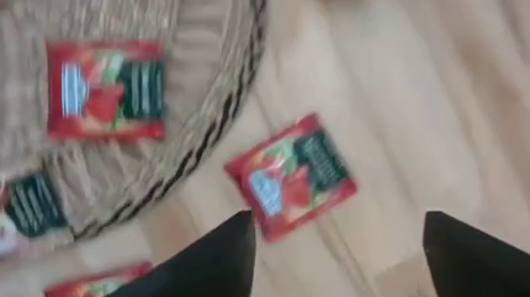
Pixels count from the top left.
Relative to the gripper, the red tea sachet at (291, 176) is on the left.
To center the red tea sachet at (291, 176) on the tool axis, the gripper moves 19 millimeters left and 59 millimeters down.
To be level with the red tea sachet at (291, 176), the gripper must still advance 164 millimeters.
